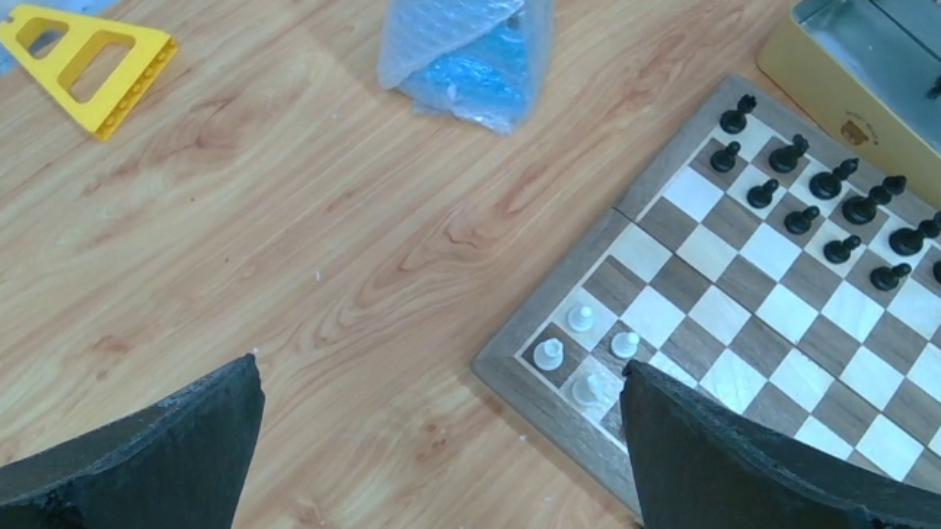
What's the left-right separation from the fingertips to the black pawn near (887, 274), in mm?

280 millimetres right.

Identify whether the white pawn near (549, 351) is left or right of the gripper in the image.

Right.

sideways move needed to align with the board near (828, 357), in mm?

236 millimetres right.

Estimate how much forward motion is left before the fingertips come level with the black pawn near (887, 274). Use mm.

181 millimetres.

